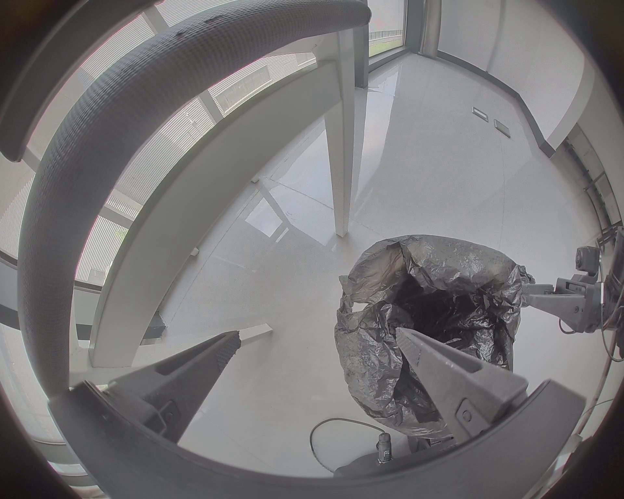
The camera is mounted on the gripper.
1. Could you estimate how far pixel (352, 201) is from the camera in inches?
Around 19.3 in.
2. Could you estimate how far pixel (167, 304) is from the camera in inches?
Around 18.9 in.
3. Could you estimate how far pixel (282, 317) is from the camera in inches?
Around 16.5 in.
